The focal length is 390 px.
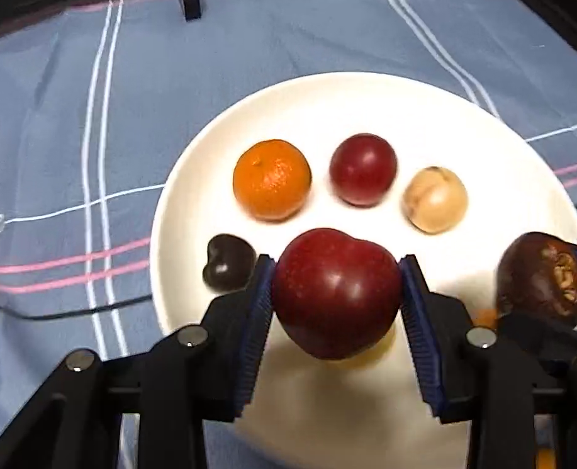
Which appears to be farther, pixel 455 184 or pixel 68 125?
pixel 68 125

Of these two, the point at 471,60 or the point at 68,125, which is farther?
the point at 471,60

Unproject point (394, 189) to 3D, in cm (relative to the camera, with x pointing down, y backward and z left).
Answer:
(-2.8, -24.1, -6.8)

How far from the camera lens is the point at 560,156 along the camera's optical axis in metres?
0.260

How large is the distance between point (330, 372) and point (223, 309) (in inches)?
4.24

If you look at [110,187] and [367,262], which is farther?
[110,187]

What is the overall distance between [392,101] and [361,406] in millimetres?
201

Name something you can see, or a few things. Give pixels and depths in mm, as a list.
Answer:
- red apple (336, 293): 102 mm
- white plate (499, 143): 238 mm
- pale round fruit (435, 200): 210 mm
- small dark fruit (227, 263): 189 mm
- red plum (362, 169): 209 mm

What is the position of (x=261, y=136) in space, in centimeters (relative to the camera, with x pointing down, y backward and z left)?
(-6.2, -24.1, 1.8)

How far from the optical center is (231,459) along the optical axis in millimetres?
169

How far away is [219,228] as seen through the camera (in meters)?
0.218

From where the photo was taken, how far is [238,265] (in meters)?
0.190

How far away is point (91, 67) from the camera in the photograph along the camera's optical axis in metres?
0.294

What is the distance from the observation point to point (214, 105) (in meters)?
0.276

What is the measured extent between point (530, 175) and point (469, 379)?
0.699 feet

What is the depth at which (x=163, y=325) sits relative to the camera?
166 millimetres

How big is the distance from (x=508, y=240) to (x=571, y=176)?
0.337 feet

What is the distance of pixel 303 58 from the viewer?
0.305 m
